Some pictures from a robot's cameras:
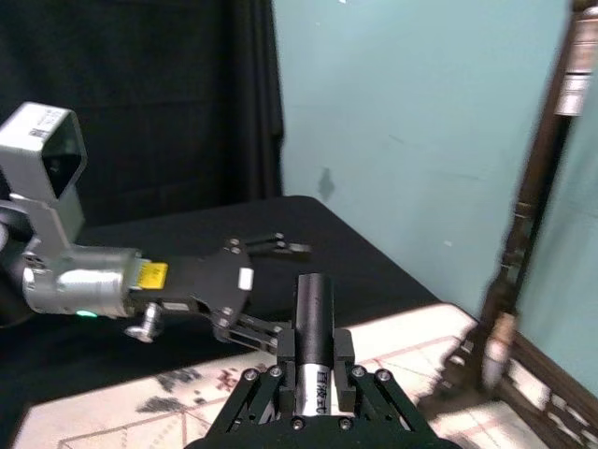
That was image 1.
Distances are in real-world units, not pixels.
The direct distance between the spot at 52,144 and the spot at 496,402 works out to 16.4 inches.
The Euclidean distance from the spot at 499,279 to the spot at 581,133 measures 6.2 inches.
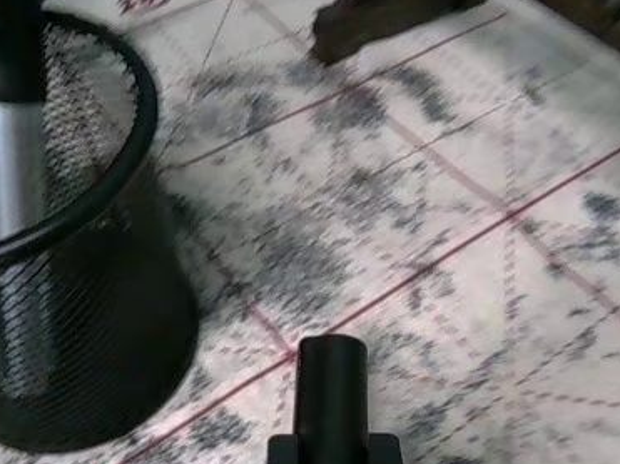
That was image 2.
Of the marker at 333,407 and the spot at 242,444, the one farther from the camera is the spot at 242,444.
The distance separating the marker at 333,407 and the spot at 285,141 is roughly 5.7 inches.
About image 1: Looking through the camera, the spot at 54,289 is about 11.3 inches away.
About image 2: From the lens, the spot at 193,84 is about 12.1 inches away.
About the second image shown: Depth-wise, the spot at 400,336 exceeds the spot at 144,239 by 2.3 inches.
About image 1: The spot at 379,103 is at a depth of 21.8 inches.
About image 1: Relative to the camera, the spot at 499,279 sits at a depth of 10.5 inches.
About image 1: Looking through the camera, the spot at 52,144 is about 8.0 inches away.
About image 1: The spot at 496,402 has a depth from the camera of 13.7 inches.
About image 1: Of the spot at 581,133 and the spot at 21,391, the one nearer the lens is the spot at 581,133.
